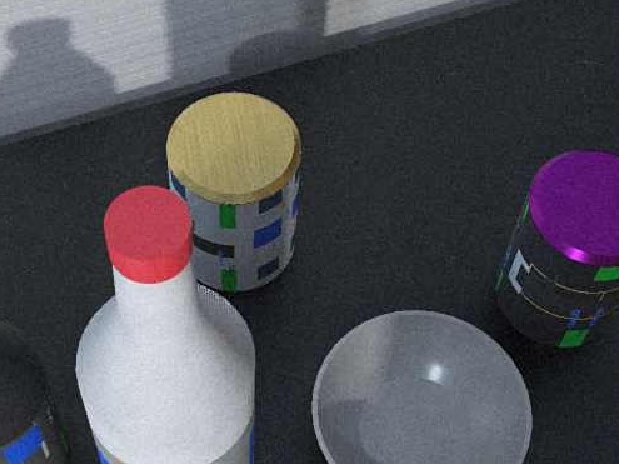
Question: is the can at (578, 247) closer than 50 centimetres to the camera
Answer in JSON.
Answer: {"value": false}

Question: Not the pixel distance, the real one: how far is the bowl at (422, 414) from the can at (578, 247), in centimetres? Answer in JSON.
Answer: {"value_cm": 13.8}

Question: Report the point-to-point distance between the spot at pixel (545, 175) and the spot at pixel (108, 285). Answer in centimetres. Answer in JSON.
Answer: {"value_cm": 27.0}

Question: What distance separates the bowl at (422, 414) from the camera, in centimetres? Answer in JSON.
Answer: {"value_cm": 70.9}

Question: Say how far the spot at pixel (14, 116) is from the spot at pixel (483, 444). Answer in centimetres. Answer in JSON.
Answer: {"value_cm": 37.1}

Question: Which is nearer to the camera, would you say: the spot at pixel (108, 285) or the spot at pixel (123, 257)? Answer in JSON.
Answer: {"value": "spot at pixel (123, 257)"}

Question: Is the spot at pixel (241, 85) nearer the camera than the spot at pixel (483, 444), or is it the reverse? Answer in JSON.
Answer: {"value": "spot at pixel (483, 444)"}

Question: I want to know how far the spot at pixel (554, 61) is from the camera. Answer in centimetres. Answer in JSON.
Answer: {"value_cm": 84.7}

